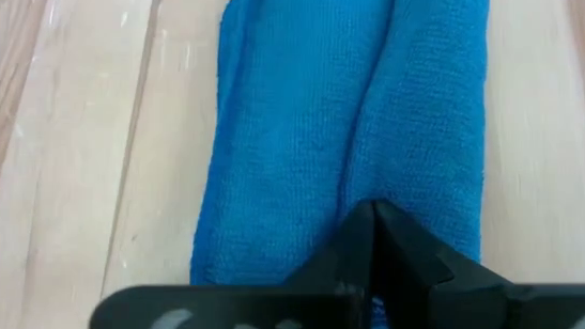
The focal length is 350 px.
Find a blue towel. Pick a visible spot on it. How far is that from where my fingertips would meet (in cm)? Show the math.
Where the fingertips would meet: at (369, 217), depth: about 11.0 cm
Blue towel: at (352, 52), depth: about 11.6 cm
Forward = object depth - fingertip depth = 11.6 - 11.0 = 0.6 cm
Right of the fingertips: about -0.5 cm
Down from the fingertips: about -5.4 cm
Total distance = sqrt(forward^2 + right^2 + down^2) = sqrt(0.6^2 + (-0.5)^2 + (-5.4)^2) = 5.5 cm
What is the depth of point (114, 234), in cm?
11.5
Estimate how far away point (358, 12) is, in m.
0.12
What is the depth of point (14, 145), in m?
0.12
